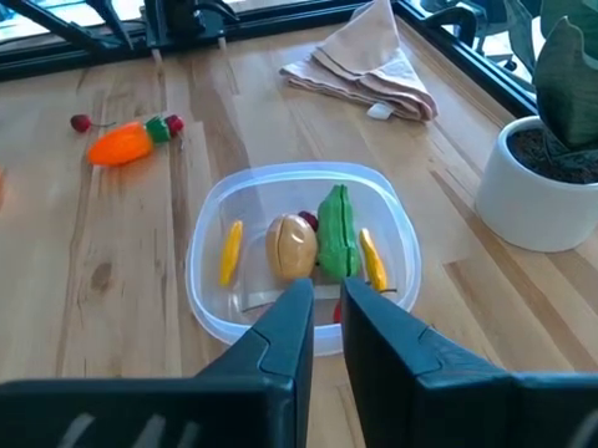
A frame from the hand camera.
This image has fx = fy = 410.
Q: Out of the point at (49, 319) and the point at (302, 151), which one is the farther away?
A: the point at (302, 151)
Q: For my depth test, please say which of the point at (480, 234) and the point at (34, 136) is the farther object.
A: the point at (34, 136)
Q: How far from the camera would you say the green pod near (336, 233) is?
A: ~33.3 cm
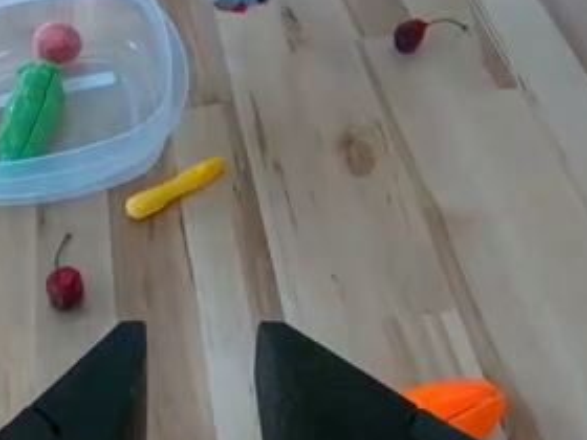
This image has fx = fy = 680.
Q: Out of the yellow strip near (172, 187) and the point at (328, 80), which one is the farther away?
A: the point at (328, 80)
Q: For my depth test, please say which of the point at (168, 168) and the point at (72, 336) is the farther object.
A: the point at (168, 168)
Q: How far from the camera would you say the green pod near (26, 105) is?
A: ~41.0 cm
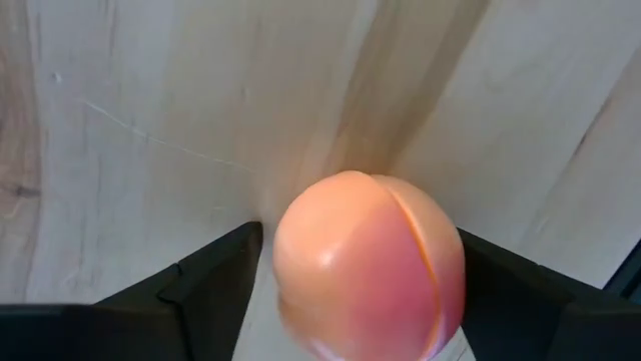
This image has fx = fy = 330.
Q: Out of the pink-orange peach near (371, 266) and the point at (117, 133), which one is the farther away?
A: the point at (117, 133)
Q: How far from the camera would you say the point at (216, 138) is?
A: ~9.8 cm
